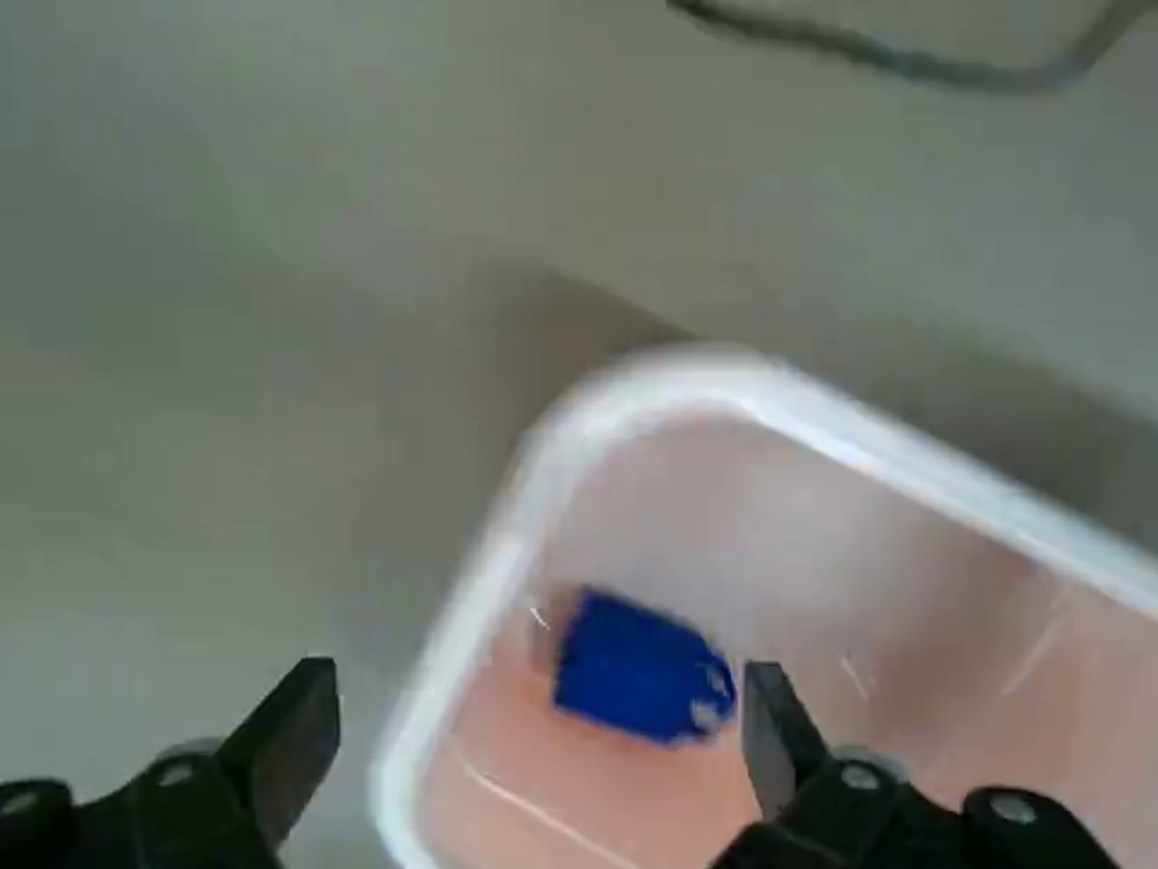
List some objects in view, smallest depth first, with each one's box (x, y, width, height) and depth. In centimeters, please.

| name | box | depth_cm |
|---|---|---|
| blue block | [554, 590, 182, 154] | 36.6 |
| white plastic container | [373, 349, 785, 520] | 37.9 |

